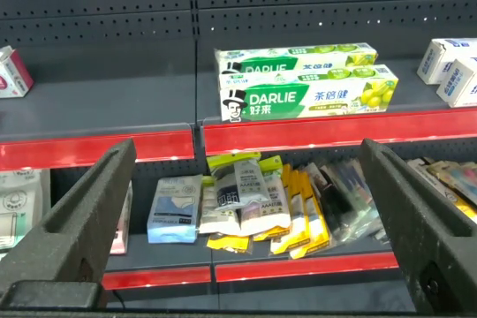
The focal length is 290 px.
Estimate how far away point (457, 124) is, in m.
0.41
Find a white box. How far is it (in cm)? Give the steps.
Pixel: (474, 84)
Endpoints: (471, 57), (473, 105)
Size in pixels = √((473 - 471)² + (105 - 57)²) = 48 px
Real size ≈ 6.4 cm
Depth = focal length · real size / size in pixels = 290 · 6.4 / 48 = 38.7 cm
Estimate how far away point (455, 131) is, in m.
0.42
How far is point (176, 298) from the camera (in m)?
0.95
